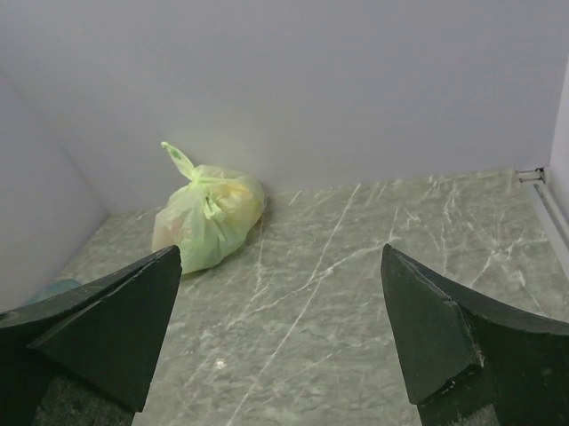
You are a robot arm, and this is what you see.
Question: What's the additional depth of point (442, 175) compared with point (368, 68)?
1. 0.186 m
2. 0.111 m
Answer: 2. 0.111 m

Question: What's the additional depth of point (181, 125) compared with point (118, 26)?
1. 0.064 m
2. 0.129 m
3. 0.015 m
4. 0.031 m
Answer: 2. 0.129 m

Question: What's the additional depth of point (124, 191) compared with point (341, 114)?
1. 0.293 m
2. 0.574 m
3. 0.150 m
4. 0.076 m
Answer: 1. 0.293 m

